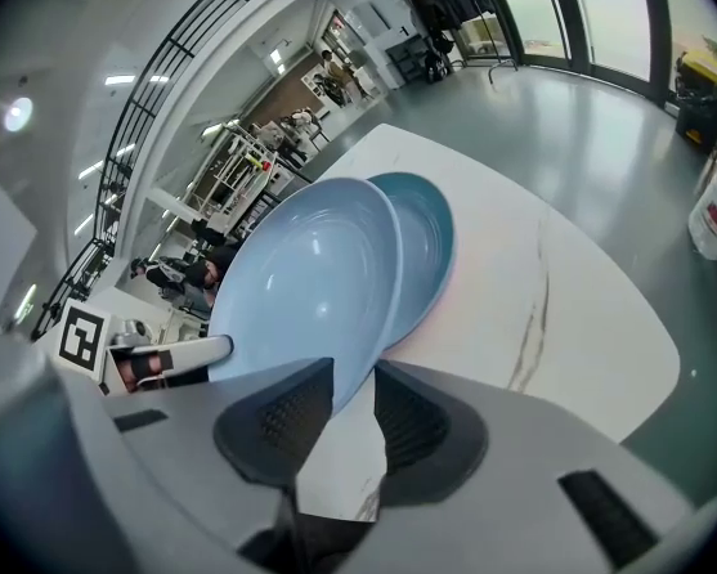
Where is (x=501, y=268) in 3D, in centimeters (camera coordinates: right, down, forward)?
(14.0, -1.6, 16.6)

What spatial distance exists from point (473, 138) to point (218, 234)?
15.215ft

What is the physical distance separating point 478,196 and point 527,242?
0.087 metres

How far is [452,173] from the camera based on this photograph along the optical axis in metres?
0.238

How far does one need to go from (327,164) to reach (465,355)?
3289 mm

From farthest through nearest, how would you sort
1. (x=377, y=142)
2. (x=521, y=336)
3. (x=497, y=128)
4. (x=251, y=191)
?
(x=251, y=191), (x=497, y=128), (x=377, y=142), (x=521, y=336)

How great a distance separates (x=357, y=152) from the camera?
0.444m

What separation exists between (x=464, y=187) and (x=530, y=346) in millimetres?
205

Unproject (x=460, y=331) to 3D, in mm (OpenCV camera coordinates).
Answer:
(97, 44, 173)

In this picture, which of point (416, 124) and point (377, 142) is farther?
point (416, 124)

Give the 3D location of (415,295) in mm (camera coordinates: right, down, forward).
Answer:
(60, 9, 204)

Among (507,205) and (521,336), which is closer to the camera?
(521,336)

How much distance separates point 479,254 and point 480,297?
0.048 m

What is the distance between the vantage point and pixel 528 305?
141mm

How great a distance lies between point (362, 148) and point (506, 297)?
0.486 m

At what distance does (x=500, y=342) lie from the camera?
14.8cm

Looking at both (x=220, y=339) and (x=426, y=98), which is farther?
(x=426, y=98)

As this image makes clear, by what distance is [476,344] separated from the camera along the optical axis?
0.527 feet

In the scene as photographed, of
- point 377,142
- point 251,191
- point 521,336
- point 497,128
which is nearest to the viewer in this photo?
point 521,336

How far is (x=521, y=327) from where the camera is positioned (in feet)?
0.459

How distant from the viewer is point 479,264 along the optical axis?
181mm

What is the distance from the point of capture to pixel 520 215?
0.538ft

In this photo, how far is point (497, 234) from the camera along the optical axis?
177mm
